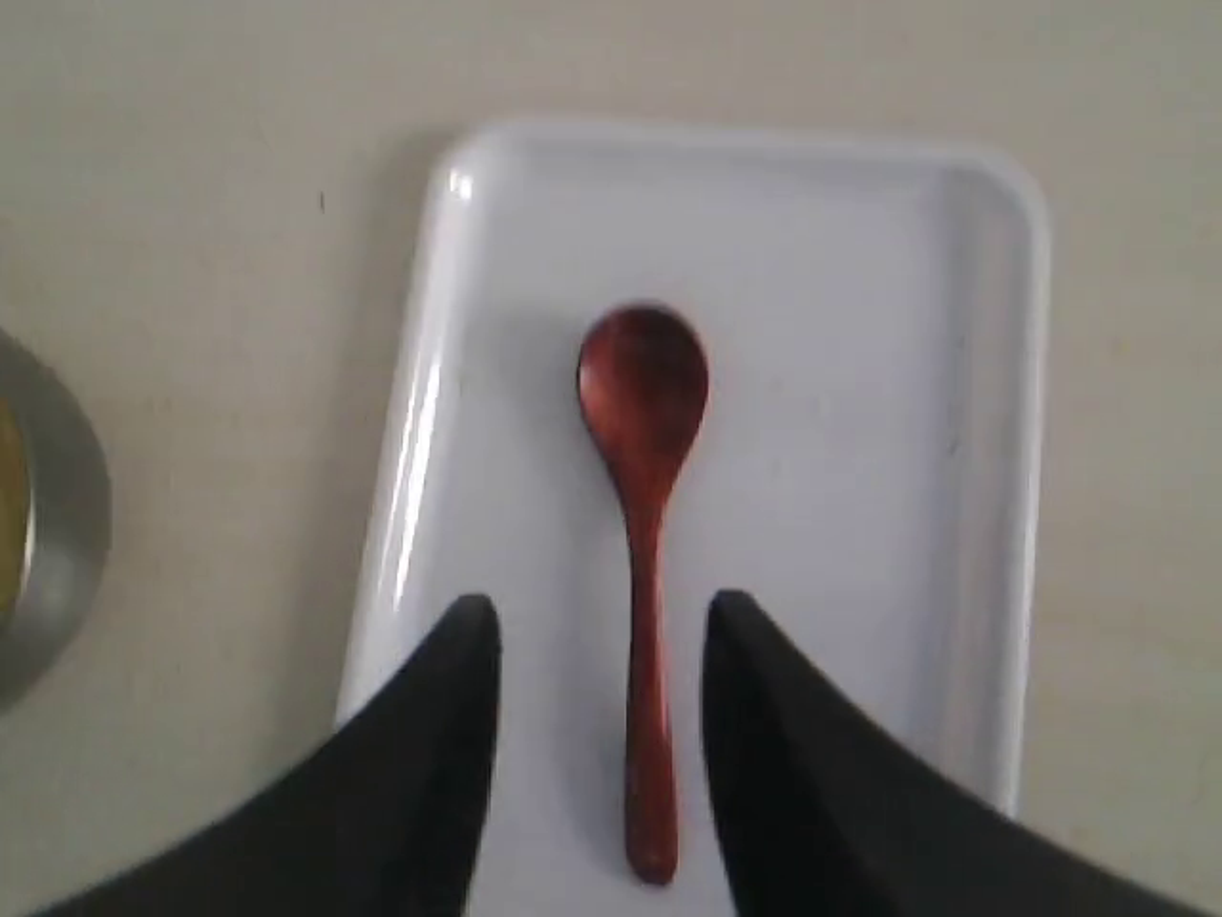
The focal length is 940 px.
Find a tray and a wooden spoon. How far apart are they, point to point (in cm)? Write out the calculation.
Tray: pixel (860, 281), depth ≈ 30.1 cm
Wooden spoon: pixel (642, 371), depth ≈ 28.5 cm
Gap in the image plane ≈ 7.6 cm
Depth gap = 30.1 - 28.5 = 1.6 cm
Straight-line distance = √(gap in the image plane² + depth gap²) = √(7.6² + 1.6²) = 7.8 cm
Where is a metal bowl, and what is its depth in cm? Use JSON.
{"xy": [62, 449], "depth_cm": 26.0}
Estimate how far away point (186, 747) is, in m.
0.295
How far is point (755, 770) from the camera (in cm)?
7.9
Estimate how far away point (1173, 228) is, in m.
0.294
